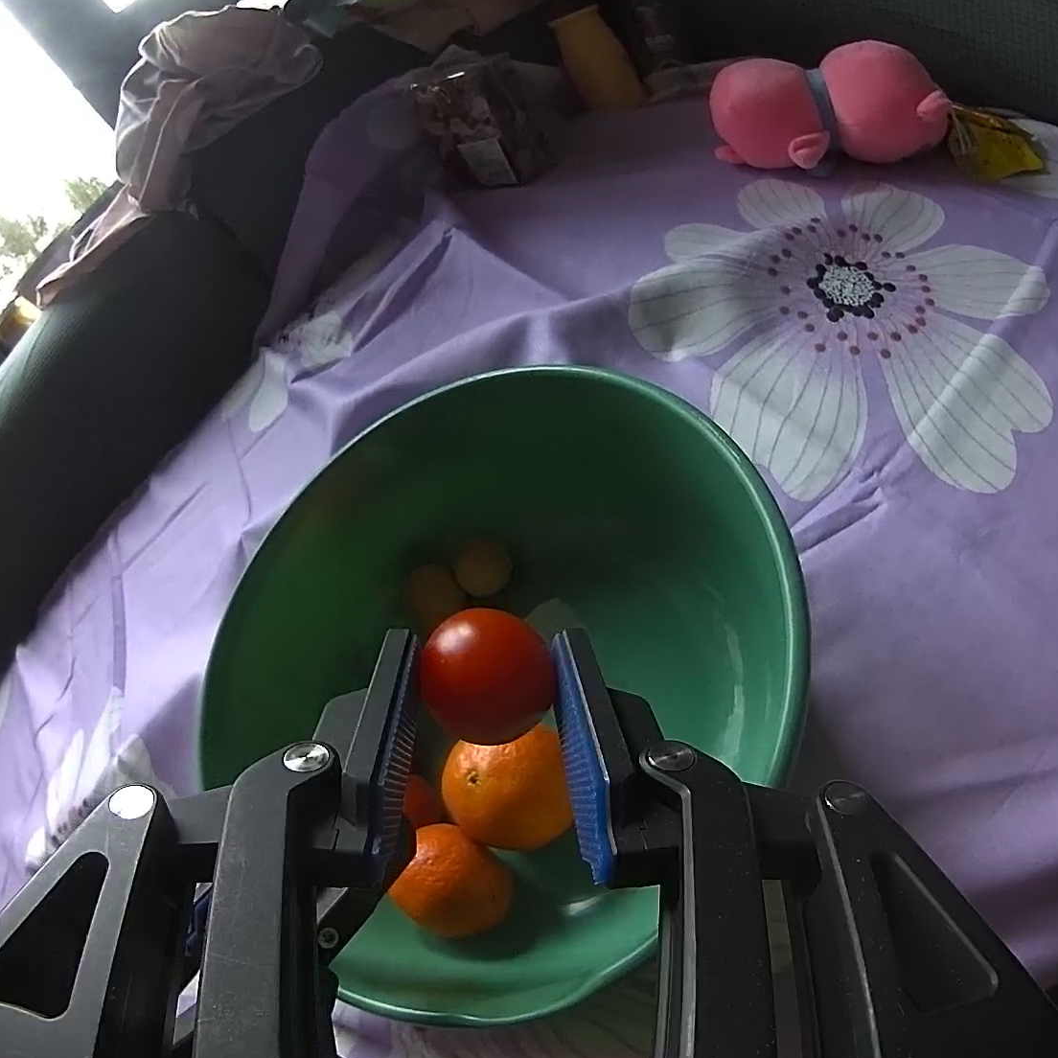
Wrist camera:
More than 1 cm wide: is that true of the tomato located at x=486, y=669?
yes
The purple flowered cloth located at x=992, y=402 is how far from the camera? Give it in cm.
18.2 cm
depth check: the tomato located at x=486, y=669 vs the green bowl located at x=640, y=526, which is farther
the green bowl
